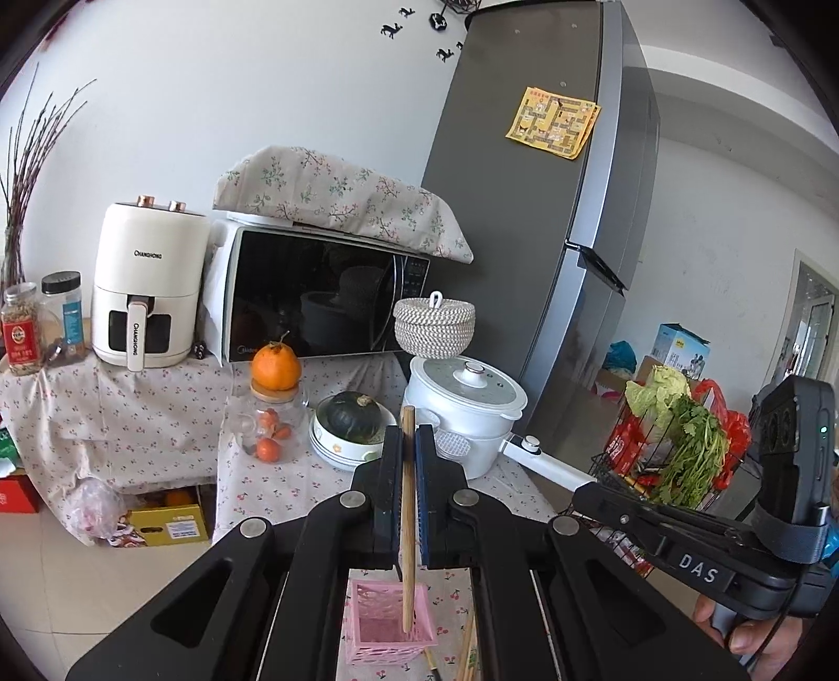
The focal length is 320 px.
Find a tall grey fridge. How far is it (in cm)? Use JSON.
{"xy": [551, 228], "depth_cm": 70.6}
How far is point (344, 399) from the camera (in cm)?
56.0
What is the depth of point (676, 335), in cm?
98.4
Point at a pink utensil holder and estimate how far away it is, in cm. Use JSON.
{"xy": [383, 618], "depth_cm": 28.6}
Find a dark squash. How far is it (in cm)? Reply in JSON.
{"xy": [351, 415], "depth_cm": 54.0}
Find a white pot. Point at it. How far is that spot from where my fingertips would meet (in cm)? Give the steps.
Where the fingertips would meet: pixel (409, 437), depth ~ 13.1 cm
White pot: pixel (476, 401), depth ~ 53.5 cm
Ahead = object depth - fingertip depth = 53.5 - 13.1 = 40.4 cm
Right of the fingertips ~ 11.3 cm
Down from the fingertips ~ 4.6 cm
Straight-line distance = sqrt(ahead**2 + right**2 + down**2) = sqrt(40.4**2 + 11.3**2 + 4.6**2) = 42.2 cm
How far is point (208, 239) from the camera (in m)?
0.510
